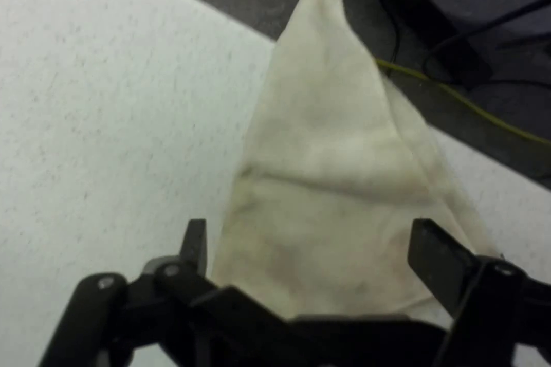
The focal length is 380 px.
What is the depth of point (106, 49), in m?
0.29
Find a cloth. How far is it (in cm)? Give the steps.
Location: (342, 176)
Edge pixels: (219, 245), (418, 112)
Apparent span = sqrt((418 - 219)^2 + (245 - 112)^2) = 239 px
Actual span ≈ 17.7 cm
Depth = focal length * actual span / apparent span = 380 * 17.7 / 239 = 28.1 cm
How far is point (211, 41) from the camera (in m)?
0.27
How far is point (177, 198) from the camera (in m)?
0.31
